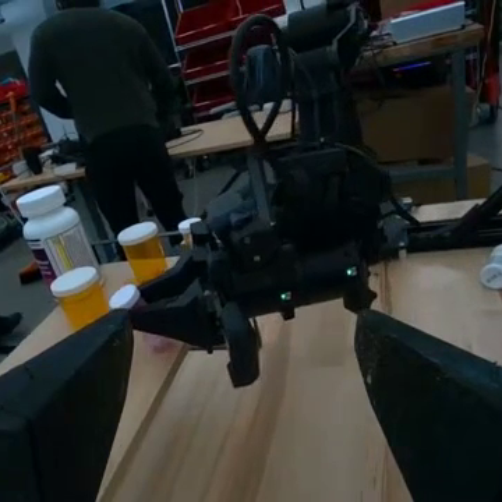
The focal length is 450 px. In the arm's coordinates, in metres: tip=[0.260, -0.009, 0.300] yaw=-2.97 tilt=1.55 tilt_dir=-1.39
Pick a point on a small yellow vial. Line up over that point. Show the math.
Small yellow vial: at (77, 292)
Where the gripper would land: below the image
Gap right in the image ≈ -0.159 m
Gap up in the image ≈ 0.281 m
Image right, in the arm's axes = (cos(yaw), sin(yaw)) = (cos(-2.97), sin(-2.97)) = (-0.985, -0.171)
Image up, in the arm's axes = (-sin(yaw), cos(yaw)) = (0.171, -0.985)
Move = gap right × image right + gap up × image up = -0.159 × (-0.985, -0.171) + 0.281 × (0.171, -0.985) = (0.205, -0.250) m
Target = tip + move = (0.260, -0.009) + (0.205, -0.250) = (0.465, -0.259) m
Length of the move = √(0.205² + (-0.250)²) = 0.323 m
Lined up before moving (within 0.02 m)? 0.323 ≥ 0.02, so no
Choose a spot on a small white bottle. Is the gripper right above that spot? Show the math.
Small white bottle: at (56, 237)
Where the gripper would land: below the image
Gap right in the image ≈ -0.204 m
Gap up in the image ≈ 0.379 m
Image right, in the arm's axes = (cos(yaw), sin(yaw)) = (cos(-2.97), sin(-2.97)) = (-0.985, -0.171)
Image up, in the arm's axes = (-sin(yaw), cos(yaw)) = (0.171, -0.985)
Move = gap right × image right + gap up × image up = -0.204 × (-0.985, -0.171) + 0.379 × (0.171, -0.985) = (0.266, -0.338) m
Target = tip + move = (0.260, -0.009) + (0.266, -0.338) = (0.526, -0.347) m
Length of the move = √(0.266² + (-0.338)²) = 0.430 m
Lined up (within 0.02 m)? 0.430 ≥ 0.02, so no
